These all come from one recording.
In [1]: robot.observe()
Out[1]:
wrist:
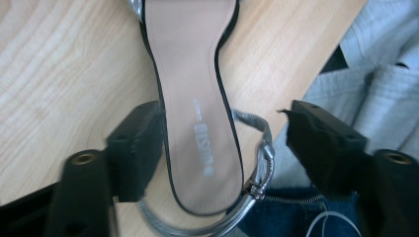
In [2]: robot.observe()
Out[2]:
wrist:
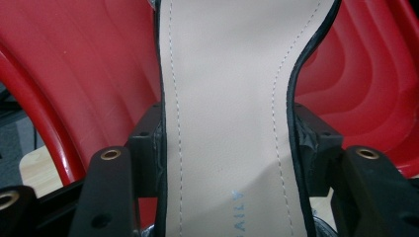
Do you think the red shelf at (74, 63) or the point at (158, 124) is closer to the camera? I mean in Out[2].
The point at (158, 124)
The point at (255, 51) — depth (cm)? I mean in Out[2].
About 7.9 cm
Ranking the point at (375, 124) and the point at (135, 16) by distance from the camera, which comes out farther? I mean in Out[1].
The point at (375, 124)
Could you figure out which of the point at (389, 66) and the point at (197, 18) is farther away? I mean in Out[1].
The point at (389, 66)
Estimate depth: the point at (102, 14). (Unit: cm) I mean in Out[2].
About 13.3 cm
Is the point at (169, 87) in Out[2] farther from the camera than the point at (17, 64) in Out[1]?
No
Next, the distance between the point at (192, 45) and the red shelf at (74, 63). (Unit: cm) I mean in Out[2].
About 9.1 cm
